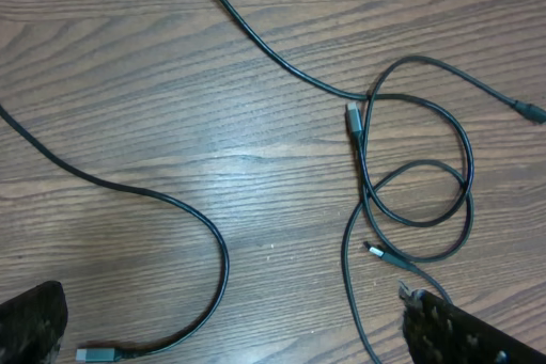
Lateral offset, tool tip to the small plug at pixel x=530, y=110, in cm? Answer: Around 28.1 centimeters to the right.
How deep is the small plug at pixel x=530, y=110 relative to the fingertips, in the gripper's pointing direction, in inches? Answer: Looks like 10.2 inches.
